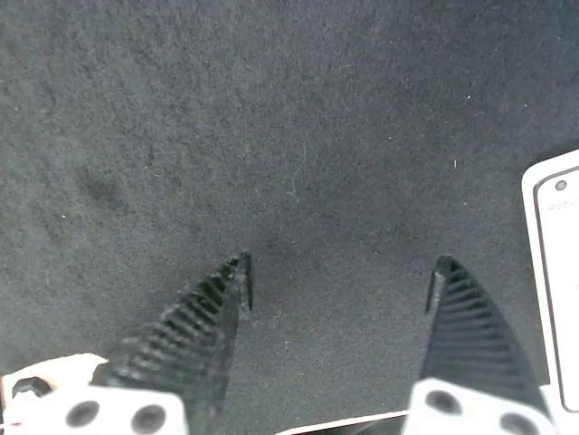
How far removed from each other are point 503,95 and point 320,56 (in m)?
0.075

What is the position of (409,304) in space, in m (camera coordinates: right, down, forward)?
(0.065, 0.047, 0.212)

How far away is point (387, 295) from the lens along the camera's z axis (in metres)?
0.210

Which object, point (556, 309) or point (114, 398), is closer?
point (114, 398)

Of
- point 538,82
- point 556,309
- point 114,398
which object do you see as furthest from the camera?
point 556,309

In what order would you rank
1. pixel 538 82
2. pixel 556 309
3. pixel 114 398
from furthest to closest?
1. pixel 556 309
2. pixel 538 82
3. pixel 114 398

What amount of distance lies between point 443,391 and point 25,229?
0.201m

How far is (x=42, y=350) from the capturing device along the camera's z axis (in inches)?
9.26

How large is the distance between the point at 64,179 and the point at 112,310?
2.94 inches

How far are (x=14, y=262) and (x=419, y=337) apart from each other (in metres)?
0.214

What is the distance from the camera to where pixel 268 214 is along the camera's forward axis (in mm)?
193

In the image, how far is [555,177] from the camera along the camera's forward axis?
17.5 centimetres

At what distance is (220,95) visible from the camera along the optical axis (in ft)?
0.558

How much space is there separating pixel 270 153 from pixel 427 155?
0.223ft

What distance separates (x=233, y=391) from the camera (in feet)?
0.796

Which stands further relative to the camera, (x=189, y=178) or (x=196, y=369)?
(x=189, y=178)

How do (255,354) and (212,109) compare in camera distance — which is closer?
(212,109)

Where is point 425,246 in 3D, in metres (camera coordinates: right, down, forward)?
(0.068, 0.016, 0.197)

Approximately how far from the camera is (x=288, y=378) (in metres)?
0.237

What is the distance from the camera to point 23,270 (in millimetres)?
212

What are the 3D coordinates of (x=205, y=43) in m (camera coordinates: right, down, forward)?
(-0.030, -0.067, 0.161)

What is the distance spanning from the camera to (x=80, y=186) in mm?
190

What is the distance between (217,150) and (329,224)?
62mm
